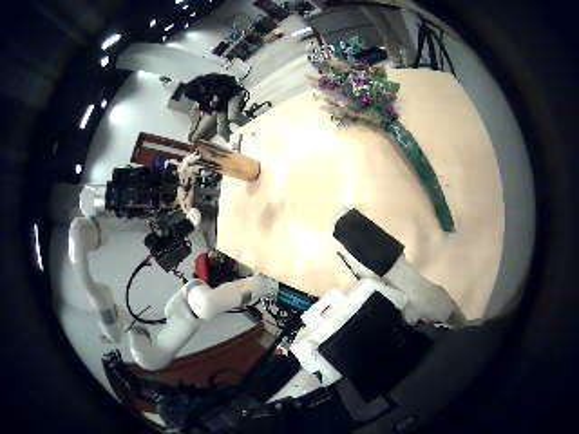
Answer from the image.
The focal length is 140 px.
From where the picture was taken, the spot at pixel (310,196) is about 0.45 metres away.
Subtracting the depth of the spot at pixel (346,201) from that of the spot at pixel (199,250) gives 1.93 metres.
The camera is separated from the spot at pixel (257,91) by 2.16 metres.
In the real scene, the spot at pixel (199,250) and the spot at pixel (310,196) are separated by 2.64 metres, point to point.
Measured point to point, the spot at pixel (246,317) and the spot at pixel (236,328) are 0.26 metres apart.
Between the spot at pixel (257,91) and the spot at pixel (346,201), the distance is 3.13 metres.
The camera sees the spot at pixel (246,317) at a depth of 1.67 metres.
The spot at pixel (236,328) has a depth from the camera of 1.43 metres.
